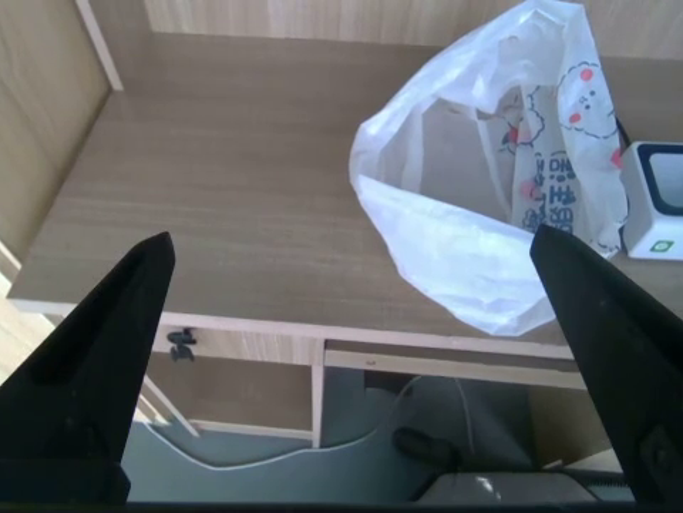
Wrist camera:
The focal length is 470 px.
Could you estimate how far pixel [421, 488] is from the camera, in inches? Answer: 40.0 in
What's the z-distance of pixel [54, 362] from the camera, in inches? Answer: 3.1 in
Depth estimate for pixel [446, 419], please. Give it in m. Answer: 1.099 m
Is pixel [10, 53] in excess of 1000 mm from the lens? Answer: nope
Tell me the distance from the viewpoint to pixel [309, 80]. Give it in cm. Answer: 65.3 cm
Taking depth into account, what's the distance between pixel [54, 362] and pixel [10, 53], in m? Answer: 0.504 m
